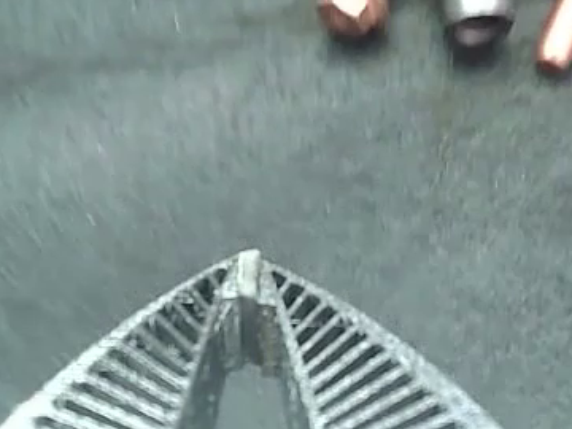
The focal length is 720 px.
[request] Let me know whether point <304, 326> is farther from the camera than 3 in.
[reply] Yes.
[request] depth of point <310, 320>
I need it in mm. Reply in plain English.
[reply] Point <310, 320> is at a depth of 111 mm.
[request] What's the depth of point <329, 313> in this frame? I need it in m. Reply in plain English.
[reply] Seen from the camera, point <329, 313> lies at a depth of 0.113 m.
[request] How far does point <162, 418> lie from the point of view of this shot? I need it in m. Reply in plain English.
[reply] The depth of point <162, 418> is 0.093 m.
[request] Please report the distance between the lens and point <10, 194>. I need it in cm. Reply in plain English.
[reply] The camera is separated from point <10, 194> by 18.1 cm.
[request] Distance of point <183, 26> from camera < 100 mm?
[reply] No.
